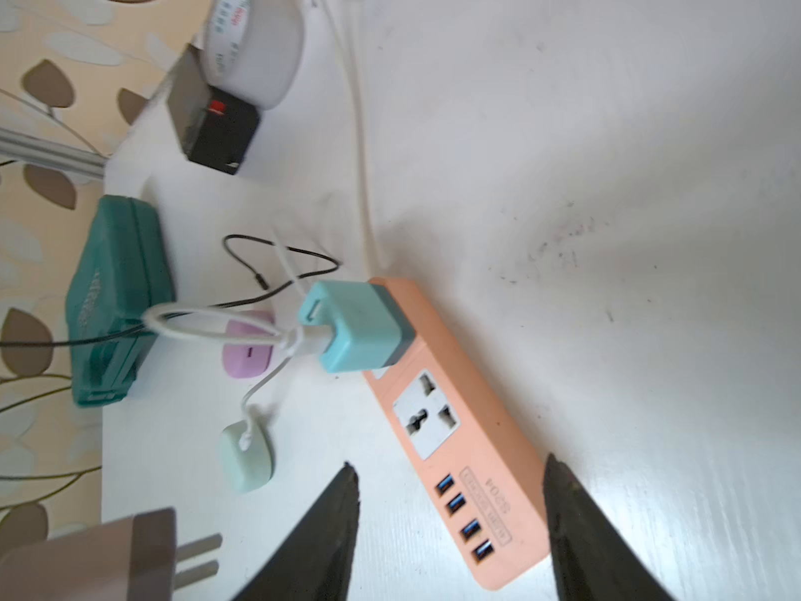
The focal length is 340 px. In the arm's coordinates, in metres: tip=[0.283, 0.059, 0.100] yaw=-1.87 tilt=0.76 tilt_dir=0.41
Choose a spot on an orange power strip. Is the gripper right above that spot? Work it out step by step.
Orange power strip: at (484, 417)
Where the gripper would land: (544, 416)
Error right in the picture ≈ -0.024 m
Error up in the picture ≈ 0.000 m
Picture right, in the arm's axes = (cos(yaw), sin(yaw)) = (cos(-1.87), sin(-1.87)) = (-0.295, -0.956)
Picture up, in the arm's axes = (-sin(yaw), cos(yaw)) = (0.956, -0.295)
Move = error right × picture right + error up × picture up = -0.024 × (-0.295, -0.956) + 0.000 × (0.956, -0.295) = (0.007, 0.023) m
Target = tip + move = (0.283, 0.059) + (0.007, 0.023) = (0.290, 0.082) m
Length of the move = √(0.007² + 0.023²) = 0.024 m
Lined up (within 0.02 m)? 0.024 ≥ 0.02, so no
